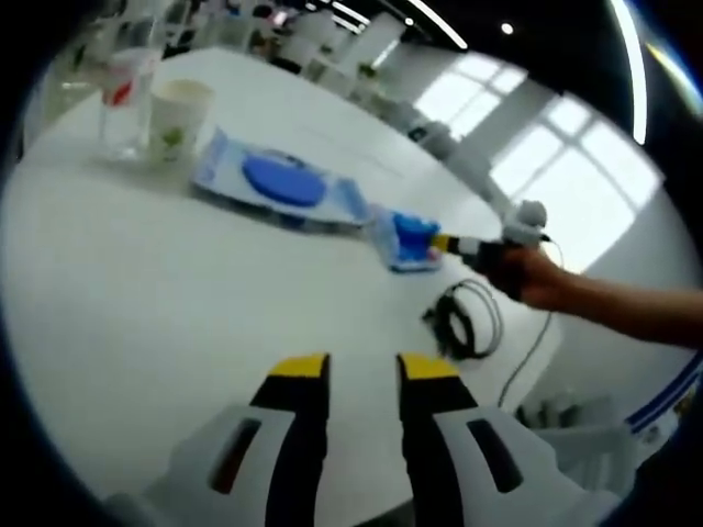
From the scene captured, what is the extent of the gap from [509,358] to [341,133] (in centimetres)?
62.0

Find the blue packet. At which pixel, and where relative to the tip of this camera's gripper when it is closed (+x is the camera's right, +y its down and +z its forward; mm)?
[409, 236], offset (73, -82, 204)

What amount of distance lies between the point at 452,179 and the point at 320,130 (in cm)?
94.2

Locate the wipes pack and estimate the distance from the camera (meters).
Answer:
[280,181], 0.240 meters

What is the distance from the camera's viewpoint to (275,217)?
0.223m

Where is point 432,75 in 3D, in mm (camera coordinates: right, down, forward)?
(1417, -3610, 3378)

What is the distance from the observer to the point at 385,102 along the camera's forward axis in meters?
2.537

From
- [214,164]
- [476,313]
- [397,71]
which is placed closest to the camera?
[214,164]

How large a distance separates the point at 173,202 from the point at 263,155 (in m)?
0.138

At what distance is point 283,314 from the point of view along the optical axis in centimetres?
16.9

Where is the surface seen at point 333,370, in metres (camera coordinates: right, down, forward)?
(-0.020, 0.086, 0.164)

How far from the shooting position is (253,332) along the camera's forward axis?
0.145 m

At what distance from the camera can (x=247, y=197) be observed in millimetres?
200

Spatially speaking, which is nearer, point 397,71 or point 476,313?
point 476,313

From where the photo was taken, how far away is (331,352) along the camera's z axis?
174mm

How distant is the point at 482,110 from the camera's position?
261.0 cm

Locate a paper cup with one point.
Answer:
[178, 110]

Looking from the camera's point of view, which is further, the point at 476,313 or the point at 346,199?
the point at 476,313

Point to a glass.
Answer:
(126, 86)

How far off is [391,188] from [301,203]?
0.273 metres

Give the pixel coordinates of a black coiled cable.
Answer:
[466, 321]

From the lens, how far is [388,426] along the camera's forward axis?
0.156 metres
